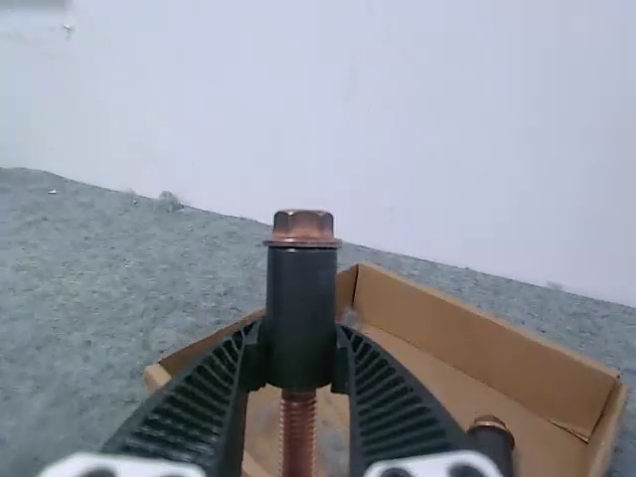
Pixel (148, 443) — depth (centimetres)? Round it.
8 centimeters

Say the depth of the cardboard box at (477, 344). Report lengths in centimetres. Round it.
27 centimeters

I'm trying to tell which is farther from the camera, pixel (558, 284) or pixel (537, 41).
Pixel (558, 284)

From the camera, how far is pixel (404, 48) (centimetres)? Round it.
36 centimeters

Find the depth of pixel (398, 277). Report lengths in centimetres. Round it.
31 centimeters

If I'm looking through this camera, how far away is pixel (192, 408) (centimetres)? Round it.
9 centimeters

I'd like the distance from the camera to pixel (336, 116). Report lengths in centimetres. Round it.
40 centimeters

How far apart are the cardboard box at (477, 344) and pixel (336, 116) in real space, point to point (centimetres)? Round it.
23 centimeters

